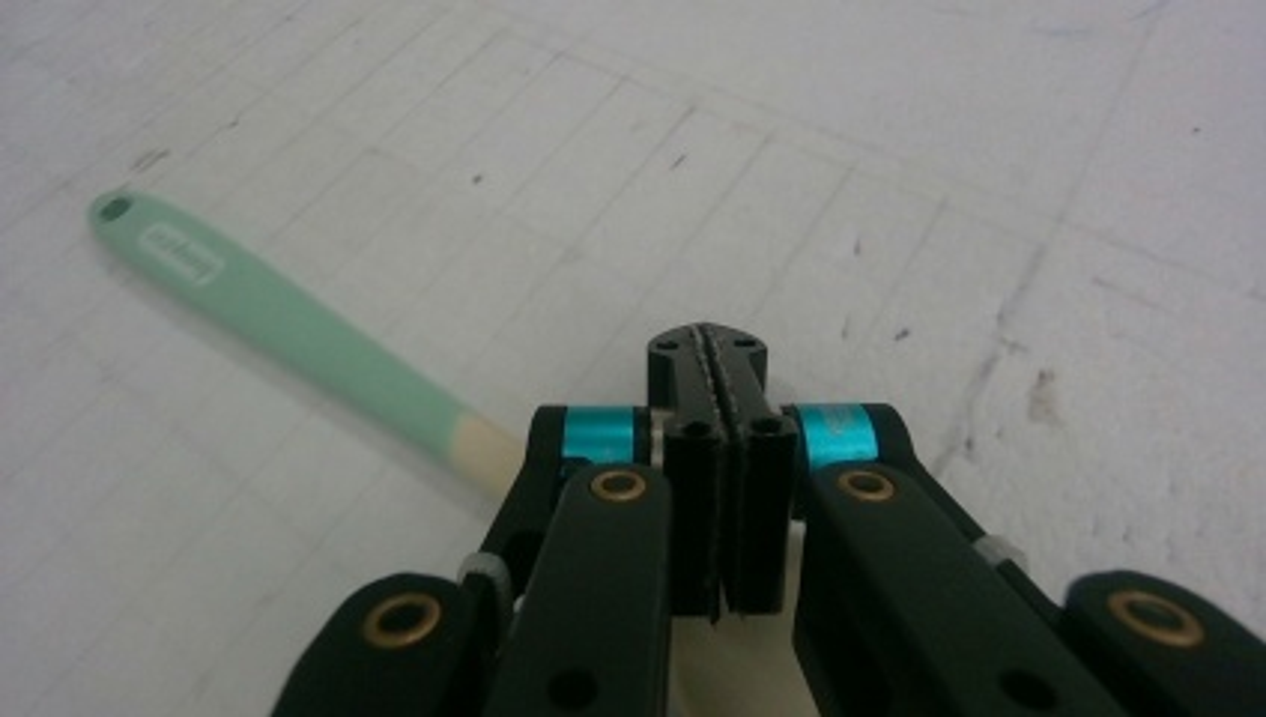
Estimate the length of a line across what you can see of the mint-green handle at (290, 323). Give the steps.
True span: about 1.4 cm
Edge pixels: (270, 354), (310, 295)
Apparent span = sqrt((310 - 270)^2 + (354 - 295)^2) = 71 px
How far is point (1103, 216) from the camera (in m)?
0.127
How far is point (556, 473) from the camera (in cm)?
8.0
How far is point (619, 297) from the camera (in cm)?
12.7
